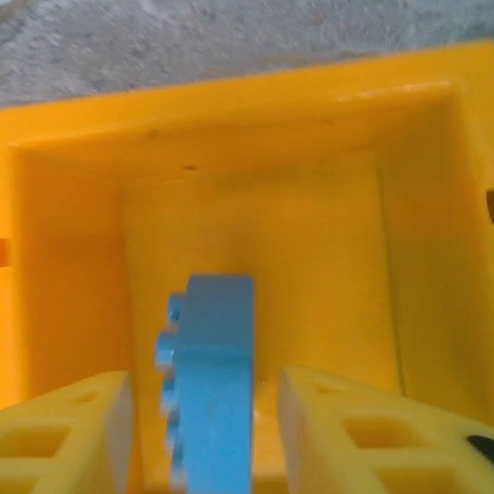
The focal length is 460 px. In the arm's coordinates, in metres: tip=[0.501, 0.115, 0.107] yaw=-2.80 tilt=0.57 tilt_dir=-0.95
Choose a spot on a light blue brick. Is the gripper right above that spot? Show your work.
Light blue brick: pixel (211, 381)
Going straight down, the gripper lands at: (214, 376)
Gap right in the image: about -0.001 m
Gap up in the image: about -0.001 m
Image right, in the arm's axes = (cos(yaw), sin(yaw)) = (cos(-2.80), sin(-2.80)) = (-0.942, -0.335)
Image up, in the arm's axes = (-sin(yaw), cos(yaw)) = (0.335, -0.942)
Move = gap right * image right + gap up * image up = -0.001 * (-0.942, -0.335) + (-0.001) * (0.335, -0.942) = (0.001, 0.001) m
New position = tip + move = (0.501, 0.115) + (0.001, 0.001) = (0.502, 0.116) m
Distance to move = sqrt(0.001^2 + 0.001^2) = 0.001 m
Lined up (within 0.02 m)? 0.001 < 0.02, so yes
